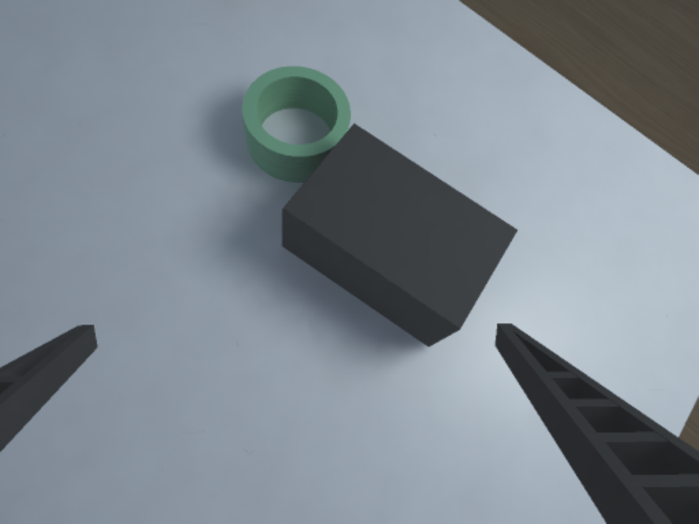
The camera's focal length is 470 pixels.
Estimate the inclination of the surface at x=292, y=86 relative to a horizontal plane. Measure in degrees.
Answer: approx. 90 deg
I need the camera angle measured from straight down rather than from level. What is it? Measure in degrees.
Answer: approx. 21 deg
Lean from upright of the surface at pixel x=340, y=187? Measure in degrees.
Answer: approx. 90 deg
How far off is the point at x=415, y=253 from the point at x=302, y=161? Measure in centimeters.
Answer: approx. 14.2 cm
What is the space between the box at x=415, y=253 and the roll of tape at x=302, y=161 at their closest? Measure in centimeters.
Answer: approx. 0.9 cm
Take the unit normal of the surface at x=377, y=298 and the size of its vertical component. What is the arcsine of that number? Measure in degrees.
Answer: approx. 0 deg
